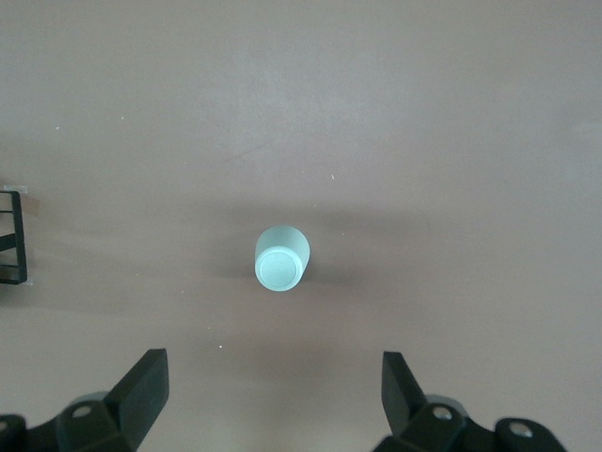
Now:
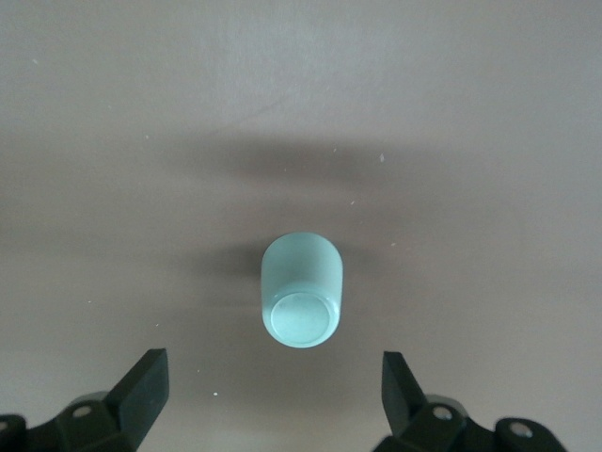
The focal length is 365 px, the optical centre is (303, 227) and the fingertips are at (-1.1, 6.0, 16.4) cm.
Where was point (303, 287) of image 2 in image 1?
[280, 249]
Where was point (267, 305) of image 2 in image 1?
[258, 260]
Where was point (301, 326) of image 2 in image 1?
[278, 274]
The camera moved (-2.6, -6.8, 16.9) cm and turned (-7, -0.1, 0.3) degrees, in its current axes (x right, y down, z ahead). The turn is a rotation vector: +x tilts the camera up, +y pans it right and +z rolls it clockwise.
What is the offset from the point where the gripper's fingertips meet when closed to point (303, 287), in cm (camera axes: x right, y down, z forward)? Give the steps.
Match in image 1: (280, 249)
Lens distortion: small
Without the rotation = (280, 249) rotated by (7, 0.1, -0.3) degrees = (281, 204)
Disparity in y = 204 - 287 = -83 px
Pixels from centre = 204 - 227 = -23 px
Depth = (focal length · move down - pixels from centre · move ahead) / disparity = (365 · (-6.8) - (-23) · 16.9) / (-83) = (-2482 - (-388.7)) / (-83) = -2093.3 / (-83) = 25.2 cm
Right of the camera = (x - centre x) · depth / focal length = (303 - 303) · 25.2 / 365 = 0.0 cm
Down from the camera = (y - centre y) · depth / focal length = (287 - 227) · 25.2 / 365 = 4.1 cm
From the fingertips = (right, down, depth) - fingertips = (0.0, 4.1, 25.2) - (-1.1, 6.0, 16.4) = (1.1, -1.9, 8.8) cm
If I closed now, would that point be between the fingertips? no
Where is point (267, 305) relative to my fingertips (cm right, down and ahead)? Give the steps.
Match in image 1: (258, 260)
Lens distortion: small
Without the rotation = (258, 260) rotated by (7, 0.1, -0.3) degrees = (259, 216)
Disparity in y = 216 - 305 = -89 px
Pixels from centre = 216 - 227 = -11 px
Depth = (focal length · move down - pixels from centre · move ahead) / disparity = (365 · (-6.8) - (-11) · 16.9) / (-89) = (-2482 - (-185.9)) / (-89) = -2296.1 / (-89) = 25.8 cm
Right of the camera = (x - centre x) · depth / focal length = (267 - 303) · 25.8 / 365 = -2.5 cm
Down from the camera = (y - centre y) · depth / focal length = (305 - 227) · 25.8 / 365 = 5.5 cm
From the fingertips = (right, down, depth) - fingertips = (-2.5, 5.5, 25.8) - (-1.1, 6.0, 16.4) = (-1.4, -0.5, 9.4) cm
If I closed now, would that point be between the fingertips? no
